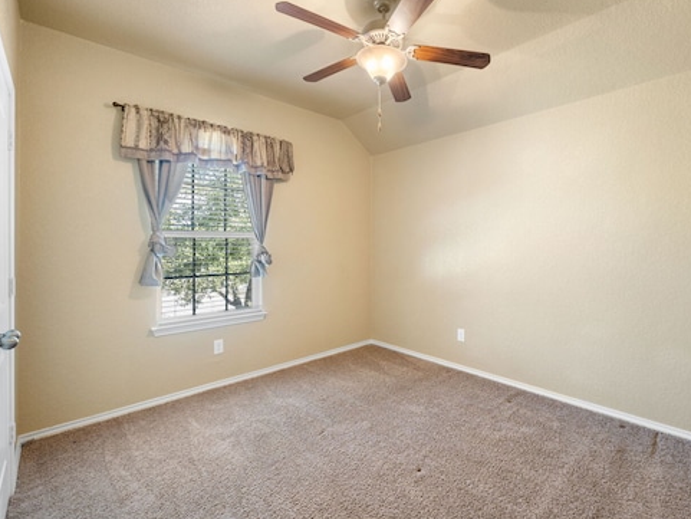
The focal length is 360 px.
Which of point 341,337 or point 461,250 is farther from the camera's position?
point 341,337

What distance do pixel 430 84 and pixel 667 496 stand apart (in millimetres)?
3191

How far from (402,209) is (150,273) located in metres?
2.53

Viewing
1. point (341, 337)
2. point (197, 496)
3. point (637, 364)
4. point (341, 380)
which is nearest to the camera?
point (197, 496)

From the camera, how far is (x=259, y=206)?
3.43 meters

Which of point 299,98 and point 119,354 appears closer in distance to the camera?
point 119,354

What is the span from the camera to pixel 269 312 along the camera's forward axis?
3.63 metres

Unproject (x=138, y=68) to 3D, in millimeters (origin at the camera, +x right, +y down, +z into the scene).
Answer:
(-1560, -1467, 2829)

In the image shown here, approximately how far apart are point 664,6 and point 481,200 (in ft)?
5.87

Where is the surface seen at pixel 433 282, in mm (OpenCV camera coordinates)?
(954, 236, 3805)

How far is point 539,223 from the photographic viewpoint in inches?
115

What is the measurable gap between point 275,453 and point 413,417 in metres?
0.99

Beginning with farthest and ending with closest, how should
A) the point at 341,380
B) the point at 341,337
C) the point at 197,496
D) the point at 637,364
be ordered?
the point at 341,337 > the point at 341,380 > the point at 637,364 > the point at 197,496

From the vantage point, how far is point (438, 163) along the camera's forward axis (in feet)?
12.0

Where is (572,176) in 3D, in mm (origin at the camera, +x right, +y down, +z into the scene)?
(1816, -666, 2699)

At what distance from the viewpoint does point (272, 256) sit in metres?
3.61

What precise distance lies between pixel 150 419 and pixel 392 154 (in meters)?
3.35

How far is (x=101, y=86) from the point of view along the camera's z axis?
8.83ft

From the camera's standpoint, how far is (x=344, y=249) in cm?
420

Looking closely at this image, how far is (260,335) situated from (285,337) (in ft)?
0.88

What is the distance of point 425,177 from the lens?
3.80 metres

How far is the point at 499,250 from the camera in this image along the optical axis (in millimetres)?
3214
